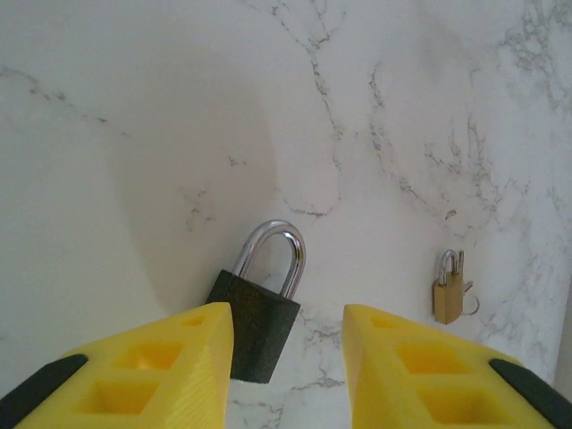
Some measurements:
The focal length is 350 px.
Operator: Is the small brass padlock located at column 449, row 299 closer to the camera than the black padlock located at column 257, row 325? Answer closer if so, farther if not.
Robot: farther
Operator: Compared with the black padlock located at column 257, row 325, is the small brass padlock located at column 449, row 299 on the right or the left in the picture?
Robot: right
